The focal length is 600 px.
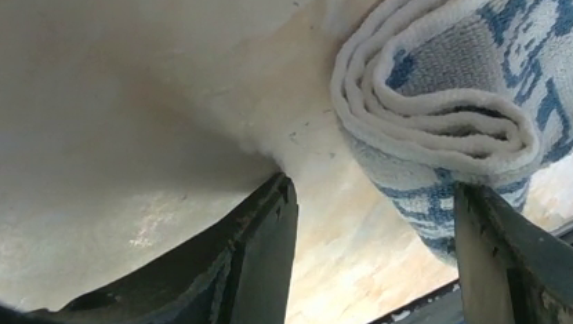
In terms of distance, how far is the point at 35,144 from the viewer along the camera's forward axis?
0.332ft

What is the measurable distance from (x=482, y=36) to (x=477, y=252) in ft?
0.158

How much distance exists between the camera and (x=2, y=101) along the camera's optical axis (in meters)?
0.092

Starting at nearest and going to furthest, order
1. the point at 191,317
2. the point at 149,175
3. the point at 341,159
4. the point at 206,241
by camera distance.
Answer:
the point at 191,317 → the point at 206,241 → the point at 149,175 → the point at 341,159

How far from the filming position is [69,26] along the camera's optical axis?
9.0 cm

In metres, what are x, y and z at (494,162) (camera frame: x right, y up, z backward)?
(0.044, 0.000, -0.121)

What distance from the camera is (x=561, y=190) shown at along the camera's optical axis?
1.292 feet

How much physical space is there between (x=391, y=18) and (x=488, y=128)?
32mm

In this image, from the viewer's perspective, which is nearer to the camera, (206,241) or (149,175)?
(206,241)

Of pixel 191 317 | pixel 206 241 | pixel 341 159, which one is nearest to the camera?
pixel 191 317

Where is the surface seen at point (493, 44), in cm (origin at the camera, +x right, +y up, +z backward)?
(4.7, 2.7, -13.0)

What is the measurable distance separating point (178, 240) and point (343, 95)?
0.169 feet

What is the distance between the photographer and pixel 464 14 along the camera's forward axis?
4.74 inches

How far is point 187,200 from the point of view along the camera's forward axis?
0.136m

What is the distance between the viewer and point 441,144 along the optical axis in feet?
0.406

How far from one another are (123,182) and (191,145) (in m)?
0.014

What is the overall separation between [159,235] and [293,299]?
0.088 m

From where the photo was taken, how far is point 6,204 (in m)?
0.107

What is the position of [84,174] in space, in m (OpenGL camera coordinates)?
(-0.035, -0.002, -0.112)

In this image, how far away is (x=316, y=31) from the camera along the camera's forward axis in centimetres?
12.2

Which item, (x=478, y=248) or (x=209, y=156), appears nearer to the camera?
(x=478, y=248)
